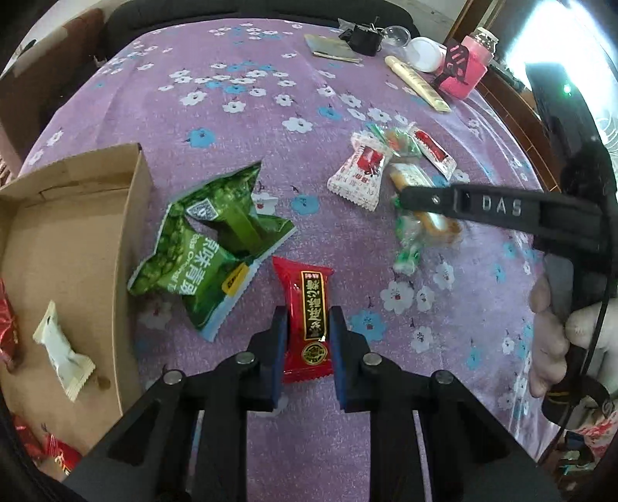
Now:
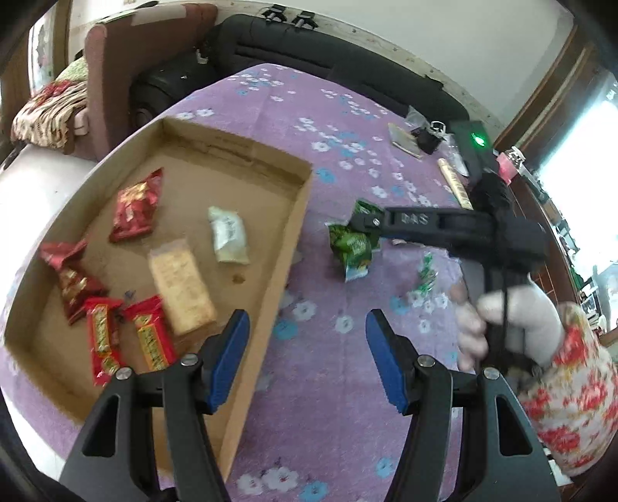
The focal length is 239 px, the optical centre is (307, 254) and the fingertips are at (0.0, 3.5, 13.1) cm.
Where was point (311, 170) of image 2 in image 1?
[140, 151]
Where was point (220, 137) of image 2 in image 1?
[41, 178]
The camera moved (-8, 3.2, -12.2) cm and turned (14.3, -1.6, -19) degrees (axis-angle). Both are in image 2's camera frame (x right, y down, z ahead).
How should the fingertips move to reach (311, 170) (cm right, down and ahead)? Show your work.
Match in image 1: (140, 151)
Lens distortion: too large to triangulate
Depth ≈ 25.0 cm
Right of the camera ≈ 0.5 cm
Down from the camera ≈ -9.3 cm
From the fingertips = (right, down, depth) − fingertips = (0.5, -9.3, 25.0) − (0.0, 3.5, 13.1) = (0.5, -12.8, 11.9) cm
Would closing now pinch that exact spot? no
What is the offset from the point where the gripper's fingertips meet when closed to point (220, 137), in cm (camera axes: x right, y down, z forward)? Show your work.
Match in image 1: (41, 178)
Lens distortion: too large to triangulate
Depth ≈ 23.3 cm
Right of the camera ≈ -9.8 cm
Down from the camera ≈ -13.2 cm
From the fingertips = (right, down, depth) − fingertips = (-9.8, -13.2, 23.3) − (0.0, 3.5, 13.1) = (-9.8, -16.7, 10.2) cm
Would closing now pinch that exact spot? no
